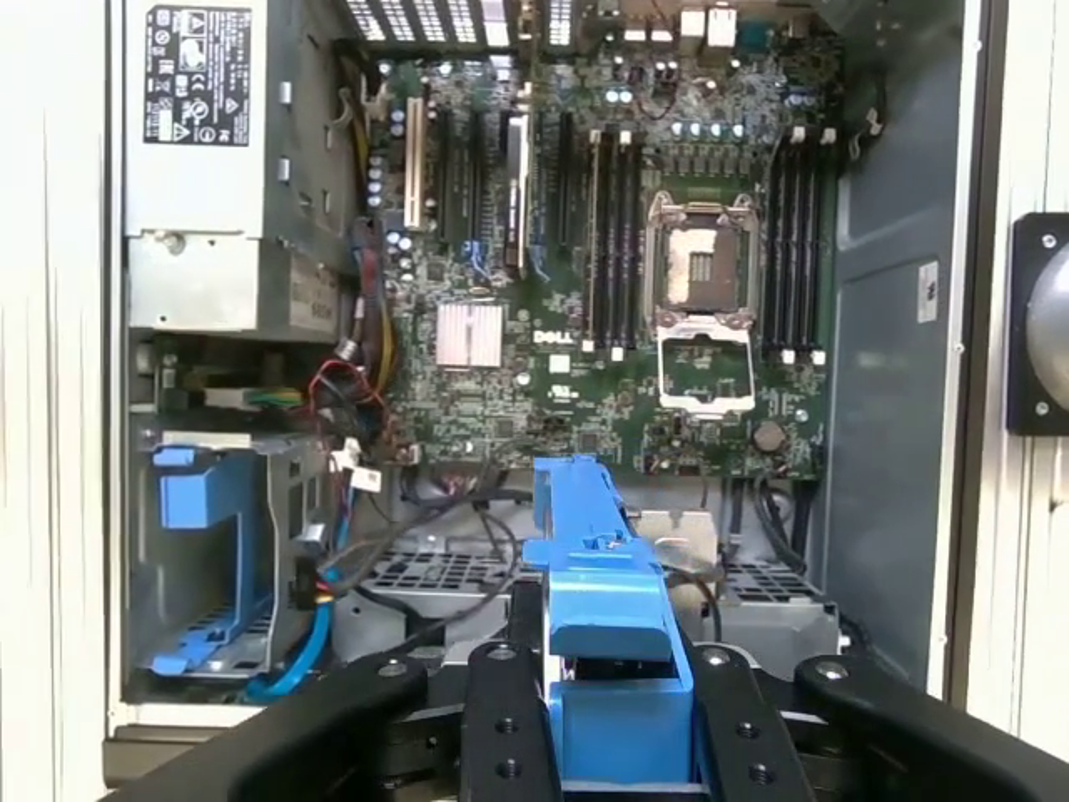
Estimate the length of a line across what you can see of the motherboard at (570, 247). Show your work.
Real size ≈ 30.5 cm
Opposite edges: (387, 244), (831, 253)
Apparent size = √((831 − 387)² + (253 − 244)²) = 444 px
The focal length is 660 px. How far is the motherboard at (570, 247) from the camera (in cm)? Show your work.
Depth = focal length × real size ÷ apparent size = 660 × 30.5 ÷ 444 = 45.3 cm
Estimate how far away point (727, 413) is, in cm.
45.2
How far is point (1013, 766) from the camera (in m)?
0.080
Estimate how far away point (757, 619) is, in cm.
37.9
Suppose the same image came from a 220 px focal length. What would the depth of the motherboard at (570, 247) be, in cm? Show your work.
Depth = focal length × real size ÷ apparent size = 220 × 30.5 ÷ 444 = 15.1 cm
